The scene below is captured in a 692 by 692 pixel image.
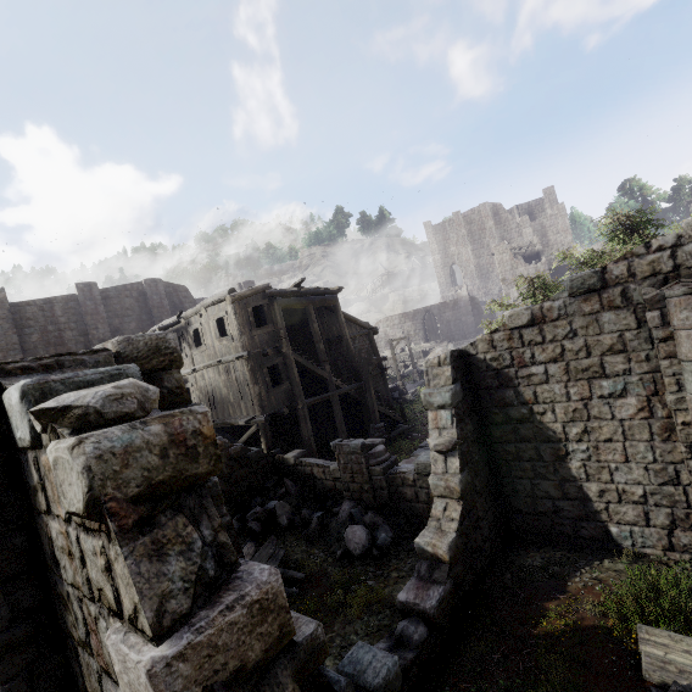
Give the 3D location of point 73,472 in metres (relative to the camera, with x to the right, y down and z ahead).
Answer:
(-1.43, 0.66, 2.04)

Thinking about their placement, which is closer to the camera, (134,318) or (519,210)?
(134,318)

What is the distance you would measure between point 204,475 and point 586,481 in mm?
9643

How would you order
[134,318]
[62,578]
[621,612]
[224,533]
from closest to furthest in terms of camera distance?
1. [224,533]
2. [62,578]
3. [621,612]
4. [134,318]

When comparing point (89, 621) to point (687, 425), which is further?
point (687, 425)

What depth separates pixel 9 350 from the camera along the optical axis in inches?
934

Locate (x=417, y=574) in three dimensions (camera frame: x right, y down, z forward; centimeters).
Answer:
(148, 475, 819)

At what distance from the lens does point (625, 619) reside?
6.94m

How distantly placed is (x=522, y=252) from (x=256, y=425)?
170 ft

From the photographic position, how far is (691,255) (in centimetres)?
744

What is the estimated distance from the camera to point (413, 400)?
31.4 metres

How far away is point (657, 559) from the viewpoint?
8.49 metres

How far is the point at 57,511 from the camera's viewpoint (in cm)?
255

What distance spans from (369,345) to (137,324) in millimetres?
17191

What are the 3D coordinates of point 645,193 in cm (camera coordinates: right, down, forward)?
(5299, -2711, 6966)

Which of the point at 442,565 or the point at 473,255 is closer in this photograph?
the point at 442,565

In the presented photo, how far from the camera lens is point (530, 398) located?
963 centimetres

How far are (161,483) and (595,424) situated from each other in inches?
373

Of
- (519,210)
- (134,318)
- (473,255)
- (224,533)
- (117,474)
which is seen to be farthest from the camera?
(519,210)

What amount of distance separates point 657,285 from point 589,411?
2.96 m

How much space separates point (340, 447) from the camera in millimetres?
13450

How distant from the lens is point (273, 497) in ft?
48.8

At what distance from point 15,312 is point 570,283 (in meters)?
30.4
